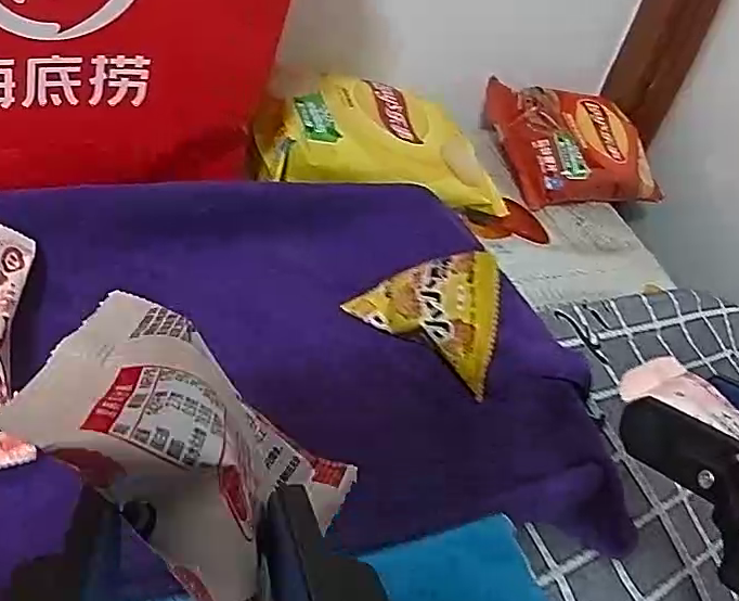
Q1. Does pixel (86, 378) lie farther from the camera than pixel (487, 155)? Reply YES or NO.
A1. NO.

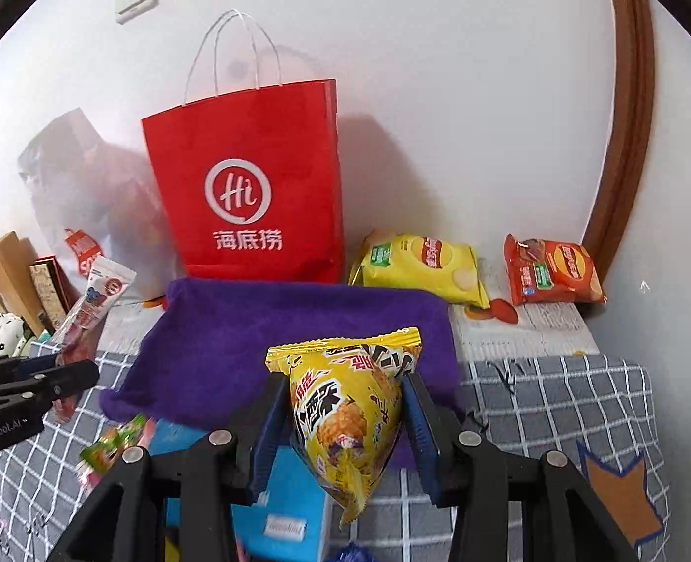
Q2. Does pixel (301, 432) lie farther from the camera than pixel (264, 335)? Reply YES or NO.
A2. NO.

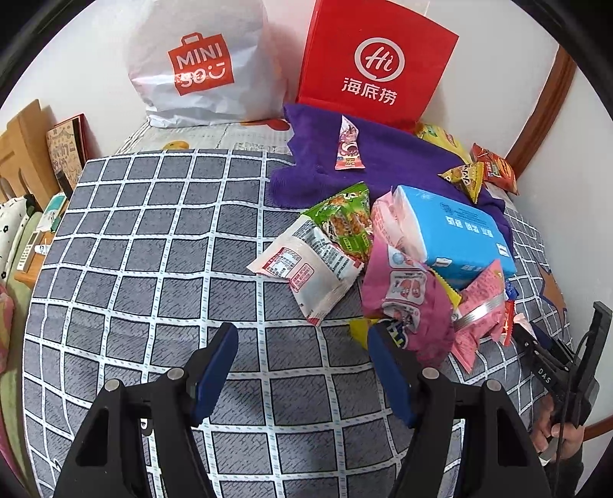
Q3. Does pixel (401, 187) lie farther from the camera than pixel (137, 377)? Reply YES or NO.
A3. YES.

